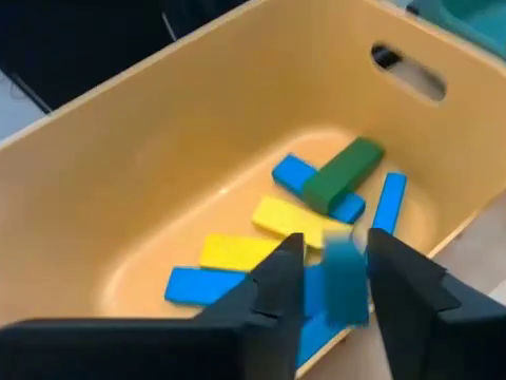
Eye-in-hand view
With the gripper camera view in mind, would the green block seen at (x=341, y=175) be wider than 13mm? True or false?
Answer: true
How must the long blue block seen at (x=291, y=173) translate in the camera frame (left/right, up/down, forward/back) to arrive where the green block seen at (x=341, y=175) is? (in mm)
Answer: right: 37mm; down: 3mm; back: 17mm
